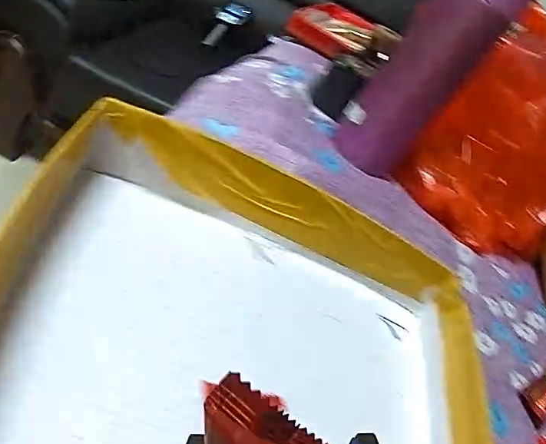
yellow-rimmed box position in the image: (290, 198)
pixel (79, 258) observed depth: 19.6 centimetres.
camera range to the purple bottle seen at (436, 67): 33.7 centimetres.
